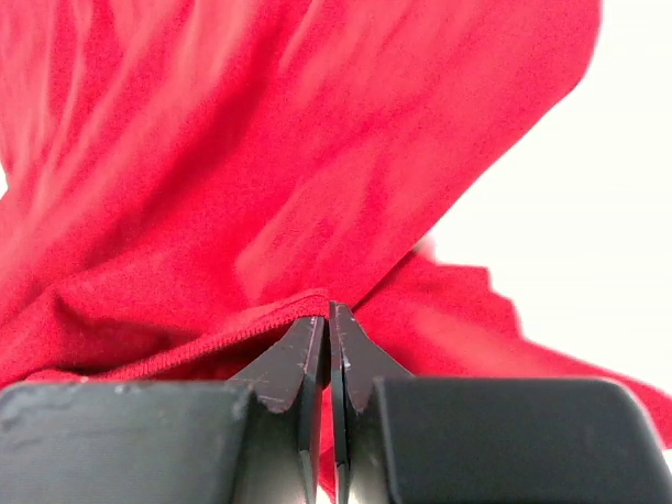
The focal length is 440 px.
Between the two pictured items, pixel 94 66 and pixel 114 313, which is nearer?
pixel 114 313

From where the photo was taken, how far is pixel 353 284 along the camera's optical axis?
20.0 cm

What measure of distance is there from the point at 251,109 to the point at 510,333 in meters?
0.169

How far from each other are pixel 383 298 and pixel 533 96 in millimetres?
115

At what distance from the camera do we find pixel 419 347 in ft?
0.616

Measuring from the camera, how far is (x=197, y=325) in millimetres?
225

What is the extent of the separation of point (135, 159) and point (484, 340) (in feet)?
0.666

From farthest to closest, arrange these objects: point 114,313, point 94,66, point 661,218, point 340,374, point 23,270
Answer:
point 94,66 > point 23,270 > point 114,313 > point 661,218 > point 340,374

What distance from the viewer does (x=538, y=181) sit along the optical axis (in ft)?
0.660

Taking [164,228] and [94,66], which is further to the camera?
[94,66]

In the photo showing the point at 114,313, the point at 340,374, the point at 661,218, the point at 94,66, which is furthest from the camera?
the point at 94,66

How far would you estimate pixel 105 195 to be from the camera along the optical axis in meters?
0.243

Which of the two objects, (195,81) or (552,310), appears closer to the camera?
(552,310)

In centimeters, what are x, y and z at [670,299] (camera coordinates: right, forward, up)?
(14.0, 18.2, -2.0)

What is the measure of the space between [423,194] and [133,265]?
6.30 inches

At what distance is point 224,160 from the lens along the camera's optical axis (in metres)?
0.235

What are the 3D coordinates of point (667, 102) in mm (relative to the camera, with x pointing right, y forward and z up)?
(139, 183, 63)

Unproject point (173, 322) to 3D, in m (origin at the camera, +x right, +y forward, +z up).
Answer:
(-0.086, 0.226, -0.037)

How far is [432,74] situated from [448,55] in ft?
0.037

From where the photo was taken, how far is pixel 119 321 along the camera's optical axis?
0.230 metres

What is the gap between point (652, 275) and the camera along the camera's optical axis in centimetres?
18.5

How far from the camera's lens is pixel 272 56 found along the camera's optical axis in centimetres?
22.7

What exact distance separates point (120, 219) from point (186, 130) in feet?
0.213
